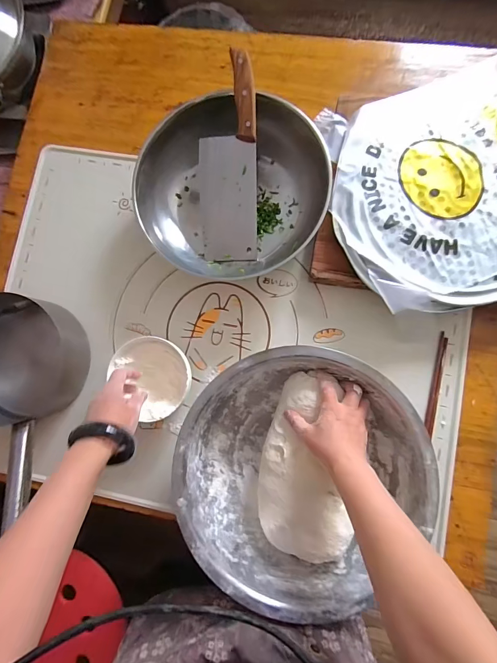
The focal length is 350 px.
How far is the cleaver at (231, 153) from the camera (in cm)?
56.4
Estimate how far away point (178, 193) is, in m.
0.532
